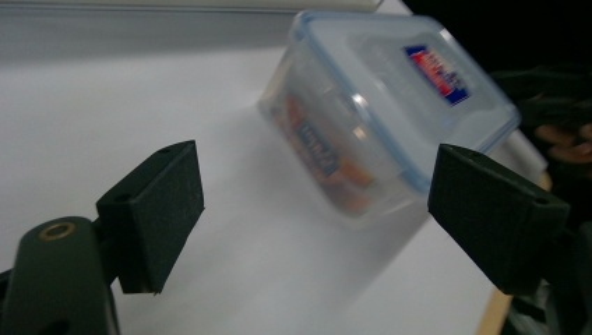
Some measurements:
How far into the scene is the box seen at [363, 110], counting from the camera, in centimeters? Estimated at 15.1cm.
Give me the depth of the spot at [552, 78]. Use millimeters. Maybe 310mm.
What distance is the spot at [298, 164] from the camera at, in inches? About 8.0in from the camera.
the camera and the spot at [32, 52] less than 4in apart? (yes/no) no
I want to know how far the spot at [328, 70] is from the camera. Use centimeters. The spot at [328, 70] sits about 15.8cm away.
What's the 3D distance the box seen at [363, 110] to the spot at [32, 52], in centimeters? About 16.9cm, straight-line.
